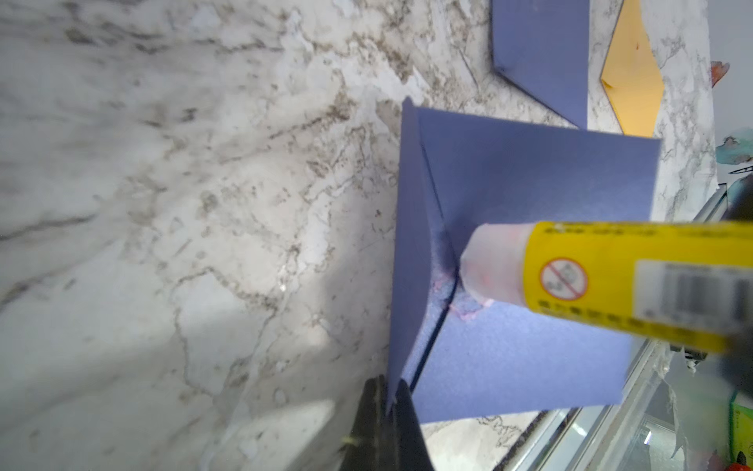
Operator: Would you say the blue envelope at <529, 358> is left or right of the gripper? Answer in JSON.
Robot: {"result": "right"}
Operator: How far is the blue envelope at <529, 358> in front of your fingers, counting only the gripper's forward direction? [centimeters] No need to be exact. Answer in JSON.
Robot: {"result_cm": 2}
